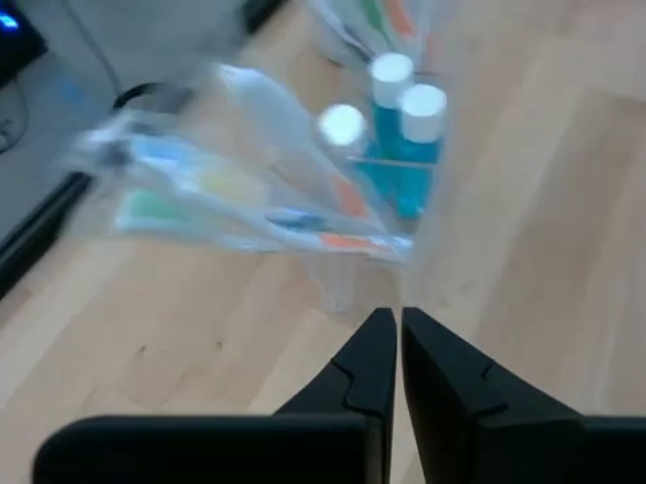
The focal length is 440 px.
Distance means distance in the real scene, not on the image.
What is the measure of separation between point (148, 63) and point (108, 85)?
188 mm

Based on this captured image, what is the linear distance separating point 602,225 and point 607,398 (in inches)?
4.24

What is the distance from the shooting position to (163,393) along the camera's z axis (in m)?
0.267

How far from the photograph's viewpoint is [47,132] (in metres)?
1.790

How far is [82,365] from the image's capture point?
28.7 centimetres

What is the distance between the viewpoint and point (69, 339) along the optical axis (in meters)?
0.299

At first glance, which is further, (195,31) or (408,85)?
(195,31)

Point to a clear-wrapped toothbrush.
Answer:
(370, 245)

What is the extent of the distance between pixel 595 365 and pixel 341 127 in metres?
0.186

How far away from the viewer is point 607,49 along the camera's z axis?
0.333 m

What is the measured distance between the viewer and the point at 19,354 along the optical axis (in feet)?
0.987

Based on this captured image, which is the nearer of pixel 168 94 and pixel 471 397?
pixel 471 397

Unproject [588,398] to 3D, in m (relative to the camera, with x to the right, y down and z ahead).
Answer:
(0.140, 0.082, 0.217)

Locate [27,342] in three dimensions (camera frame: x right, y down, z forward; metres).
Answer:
(-0.198, 0.067, 0.304)

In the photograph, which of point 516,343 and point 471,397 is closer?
point 471,397

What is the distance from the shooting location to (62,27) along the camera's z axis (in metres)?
2.166

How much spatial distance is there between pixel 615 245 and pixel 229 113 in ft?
1.013

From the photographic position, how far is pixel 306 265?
0.290 meters
